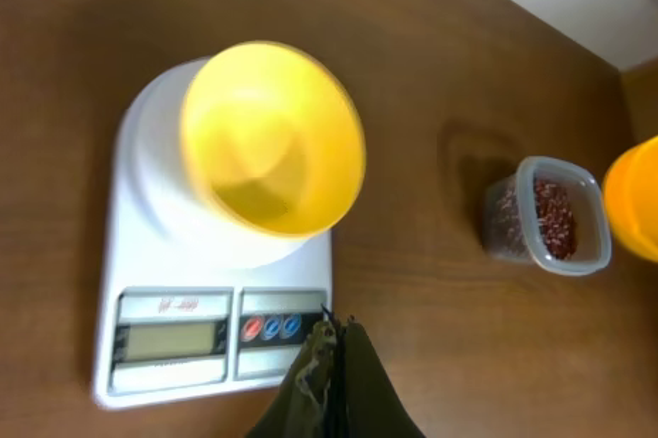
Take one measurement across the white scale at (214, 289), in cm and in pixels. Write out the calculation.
Actual span ≈ 15.1 cm
Opposite edges: (108, 228), (330, 250)
Span in pixels = √((330 − 108)² + (250 − 228)²) = 223 px
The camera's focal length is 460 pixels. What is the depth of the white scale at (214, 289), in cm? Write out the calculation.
Depth = focal length × actual span / span in pixels = 460 × 15.1 / 223 = 31.1 cm
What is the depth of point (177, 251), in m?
0.280
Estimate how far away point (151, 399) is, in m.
0.261
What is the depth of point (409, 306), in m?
0.415
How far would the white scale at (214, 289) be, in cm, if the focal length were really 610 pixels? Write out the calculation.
Depth = focal length × actual span / span in pixels = 610 × 15.1 / 223 = 41.3 cm
